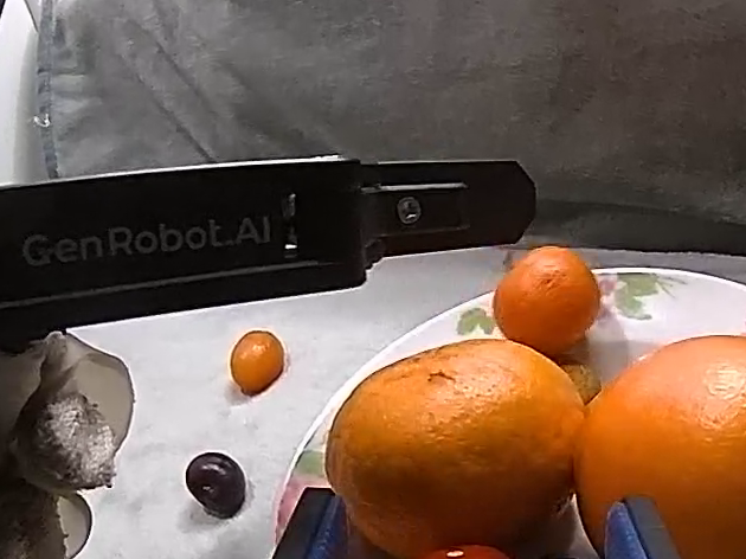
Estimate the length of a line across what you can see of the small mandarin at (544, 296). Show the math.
Physical span ~ 3.3 cm
Endpoints: (504, 276), (594, 321)
Span in the image = sqrt((594 - 504)**2 + (321 - 276)**2) = 101 px
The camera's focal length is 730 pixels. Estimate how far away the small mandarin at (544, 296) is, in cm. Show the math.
Depth = focal length * physical span / span in the image = 730 * 3.3 / 101 = 23.9 cm
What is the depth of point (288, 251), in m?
0.098
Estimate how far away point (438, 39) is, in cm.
30.8
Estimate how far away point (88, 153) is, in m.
0.469
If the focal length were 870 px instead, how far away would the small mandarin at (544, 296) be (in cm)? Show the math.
Depth = focal length * physical span / span in the image = 870 * 3.3 / 101 = 28.4 cm
